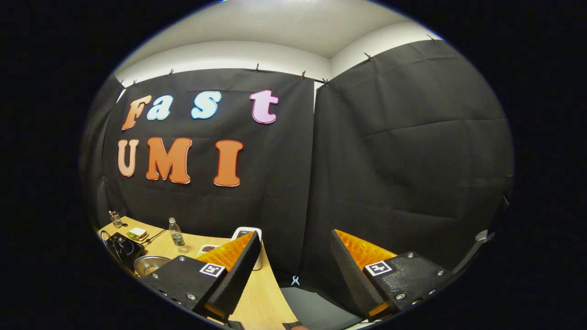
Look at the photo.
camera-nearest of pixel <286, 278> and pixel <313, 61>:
pixel <286, 278>
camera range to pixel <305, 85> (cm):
114.0
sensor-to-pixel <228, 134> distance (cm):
88.5
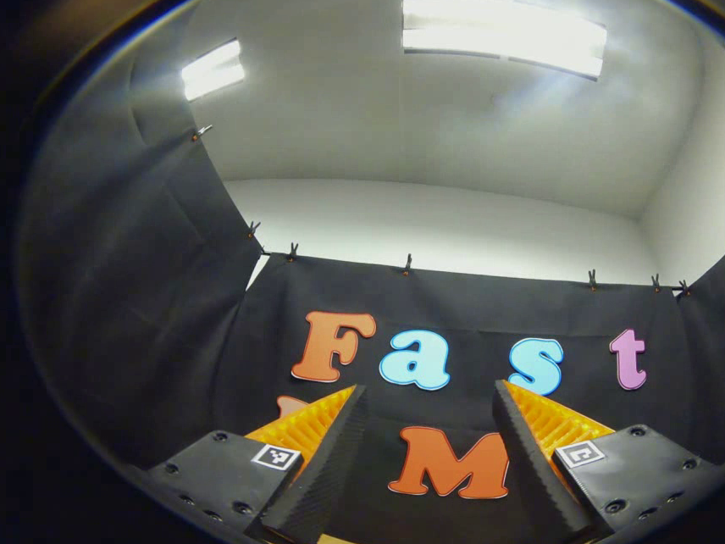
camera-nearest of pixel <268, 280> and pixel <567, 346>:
pixel <567, 346>
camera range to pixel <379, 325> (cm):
88.2
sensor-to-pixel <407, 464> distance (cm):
60.8
